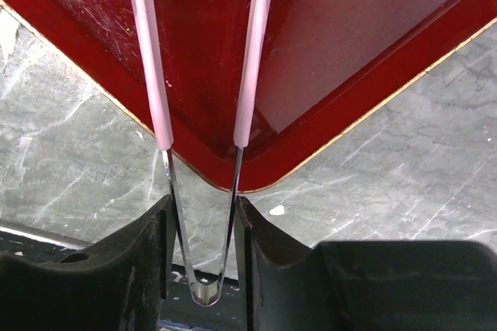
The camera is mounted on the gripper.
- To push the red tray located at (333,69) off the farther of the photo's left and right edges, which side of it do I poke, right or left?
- right
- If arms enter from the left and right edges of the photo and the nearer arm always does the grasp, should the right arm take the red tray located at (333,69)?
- yes
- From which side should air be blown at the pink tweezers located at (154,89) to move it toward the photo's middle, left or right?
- left
